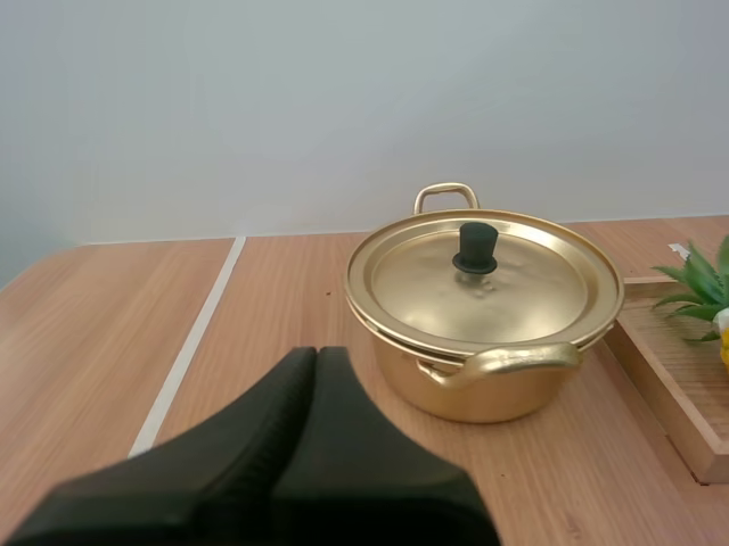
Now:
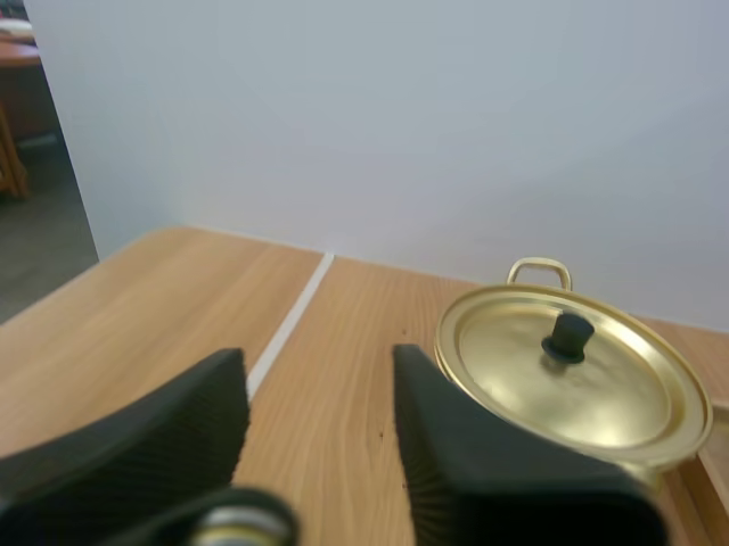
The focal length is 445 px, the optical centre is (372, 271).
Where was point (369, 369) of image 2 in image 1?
[298, 337]
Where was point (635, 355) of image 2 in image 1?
[543, 249]
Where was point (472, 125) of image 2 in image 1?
[344, 66]
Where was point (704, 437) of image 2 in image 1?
[619, 305]
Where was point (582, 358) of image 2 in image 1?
[495, 266]
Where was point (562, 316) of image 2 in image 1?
[464, 228]
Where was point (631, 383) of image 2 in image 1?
[546, 277]
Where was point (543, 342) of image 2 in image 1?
[454, 260]
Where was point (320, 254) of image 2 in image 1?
[231, 239]
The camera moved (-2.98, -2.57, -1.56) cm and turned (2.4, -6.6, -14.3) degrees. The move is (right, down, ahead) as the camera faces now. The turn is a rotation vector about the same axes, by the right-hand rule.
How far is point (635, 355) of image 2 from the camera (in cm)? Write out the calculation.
In image 1: (543, 249)
Lens distortion: small
Without the rotation = (543, 249) rotated by (-2.4, 6.6, 14.3) degrees = (602, 319)
Disparity in y = 319 - 355 = -36 px
Pixels from centre = 319 - 271 = 48 px
Depth = (focal length · move down - pixels from centre · move ahead) / disparity = (445 · (-2.57) - 48 · (-1.56)) / (-36) = (-1143.65 - (-74.88)) / (-36) = -1068.77 / (-36) = 29.7 cm
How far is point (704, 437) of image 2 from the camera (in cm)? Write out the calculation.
In image 1: (619, 305)
Lens distortion: small
Without the rotation = (619, 305) rotated by (-2.4, 6.6, 14.3) degrees = (672, 399)
Disparity in y = 399 - 437 = -38 px
Pixels from centre = 399 - 271 = 128 px
Depth = (focal length · move down - pixels from centre · move ahead) / disparity = (445 · (-2.57) - 128 · (-1.56)) / (-38) = (-1143.65 - (-199.68)) / (-38) = -943.97 / (-38) = 24.8 cm
